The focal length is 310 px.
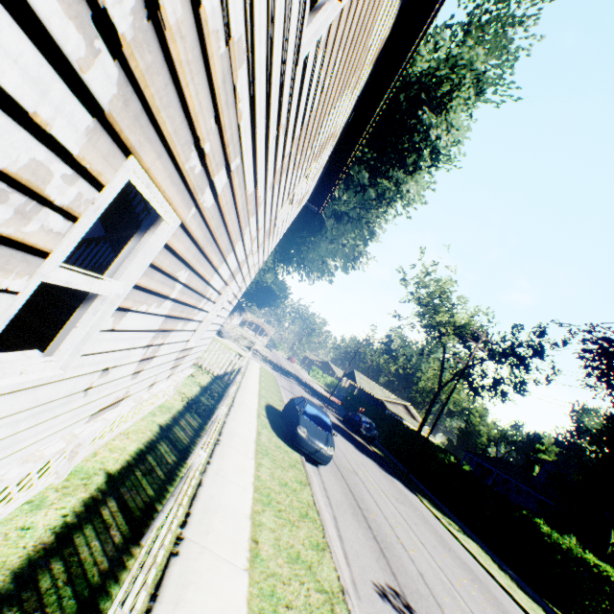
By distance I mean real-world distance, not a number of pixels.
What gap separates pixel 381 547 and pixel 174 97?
10531 mm

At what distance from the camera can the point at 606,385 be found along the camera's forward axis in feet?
103

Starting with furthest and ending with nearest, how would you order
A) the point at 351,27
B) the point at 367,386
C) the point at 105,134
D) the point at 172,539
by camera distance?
the point at 367,386 → the point at 172,539 → the point at 351,27 → the point at 105,134

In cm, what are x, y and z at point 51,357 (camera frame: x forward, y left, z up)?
(248, 206, -41)

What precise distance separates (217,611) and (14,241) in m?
4.53

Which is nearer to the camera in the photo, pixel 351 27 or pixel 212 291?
pixel 351 27

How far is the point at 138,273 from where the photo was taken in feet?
8.49

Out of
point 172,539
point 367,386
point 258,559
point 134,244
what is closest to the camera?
point 134,244

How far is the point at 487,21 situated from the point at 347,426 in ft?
101

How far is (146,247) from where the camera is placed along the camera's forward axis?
2.63 metres

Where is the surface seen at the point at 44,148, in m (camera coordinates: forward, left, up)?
(1.24, 1.06, 0.64)

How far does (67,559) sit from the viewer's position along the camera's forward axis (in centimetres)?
329

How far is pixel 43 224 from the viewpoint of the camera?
1454mm

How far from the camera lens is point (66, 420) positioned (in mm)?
3094

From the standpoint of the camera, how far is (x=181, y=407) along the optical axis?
29.8ft

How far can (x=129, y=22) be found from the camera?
125 cm

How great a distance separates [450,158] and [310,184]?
512 inches

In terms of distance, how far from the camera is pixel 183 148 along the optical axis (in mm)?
2109

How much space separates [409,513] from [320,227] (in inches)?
591

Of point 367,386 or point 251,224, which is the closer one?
point 251,224

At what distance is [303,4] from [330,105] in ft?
9.94

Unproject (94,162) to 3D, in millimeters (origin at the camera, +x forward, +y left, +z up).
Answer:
(1505, 1042, 708)

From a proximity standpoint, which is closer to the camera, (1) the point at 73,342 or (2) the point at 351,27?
(1) the point at 73,342
